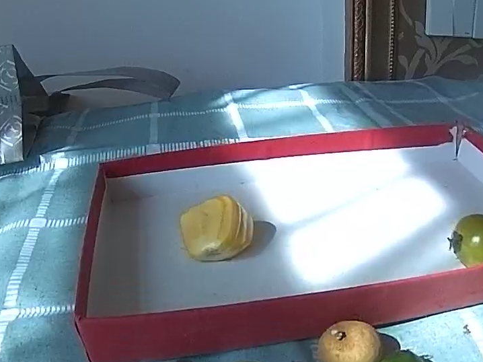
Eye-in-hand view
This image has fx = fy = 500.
the yellow ridged fruit @ column 216, row 227 width: 4.5 cm
3D dist the green tomato @ column 478, row 239 to the yellow ridged fruit @ column 216, row 227: 16.0 cm
measured depth of the yellow ridged fruit @ column 216, row 227: 30.5 cm
the green tomato camera depth: 28.0 cm
